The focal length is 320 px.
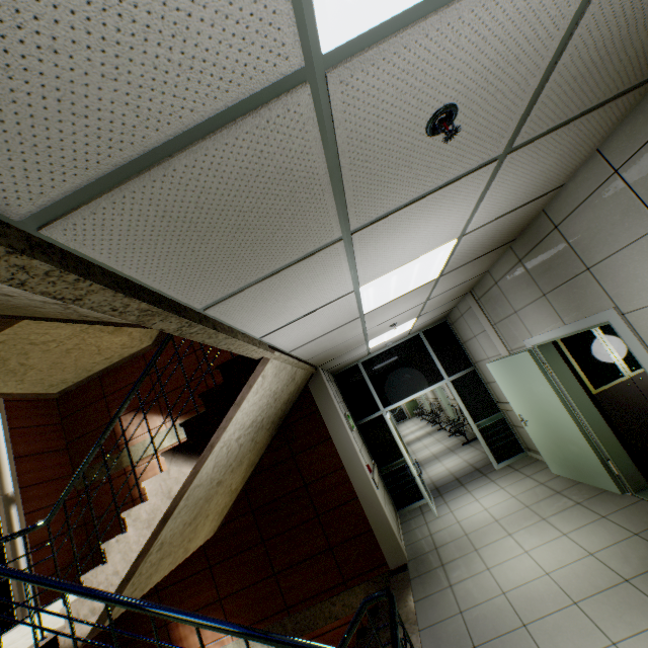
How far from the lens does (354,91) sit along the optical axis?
3.43 feet

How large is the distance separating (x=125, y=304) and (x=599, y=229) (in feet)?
11.4

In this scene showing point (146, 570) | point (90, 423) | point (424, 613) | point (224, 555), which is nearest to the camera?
point (146, 570)

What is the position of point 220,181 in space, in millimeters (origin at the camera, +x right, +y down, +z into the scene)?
(-364, -499, 1136)

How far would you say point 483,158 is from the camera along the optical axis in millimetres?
1782

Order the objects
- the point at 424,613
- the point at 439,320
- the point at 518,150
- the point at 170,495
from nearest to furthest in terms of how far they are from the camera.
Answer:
the point at 518,150 → the point at 170,495 → the point at 424,613 → the point at 439,320

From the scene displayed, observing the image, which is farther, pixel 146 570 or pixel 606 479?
pixel 606 479

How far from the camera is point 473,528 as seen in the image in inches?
196

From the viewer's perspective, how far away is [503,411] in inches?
273

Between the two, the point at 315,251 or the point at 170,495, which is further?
the point at 170,495

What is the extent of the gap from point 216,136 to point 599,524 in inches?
211

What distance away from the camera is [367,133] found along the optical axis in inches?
48.6

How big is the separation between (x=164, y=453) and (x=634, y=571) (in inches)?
178

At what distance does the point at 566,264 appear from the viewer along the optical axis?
3.23 m

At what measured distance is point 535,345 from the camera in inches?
177

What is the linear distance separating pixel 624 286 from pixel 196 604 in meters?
7.19

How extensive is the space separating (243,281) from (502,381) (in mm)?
5334

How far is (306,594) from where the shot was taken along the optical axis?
5.07 metres

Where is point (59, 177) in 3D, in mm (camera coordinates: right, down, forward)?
(-723, -399, 884)

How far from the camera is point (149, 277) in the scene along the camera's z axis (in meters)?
1.45

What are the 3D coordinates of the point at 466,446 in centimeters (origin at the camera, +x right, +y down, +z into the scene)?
(416, 357, 947)

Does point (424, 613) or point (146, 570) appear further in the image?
point (424, 613)

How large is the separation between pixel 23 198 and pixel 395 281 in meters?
2.74
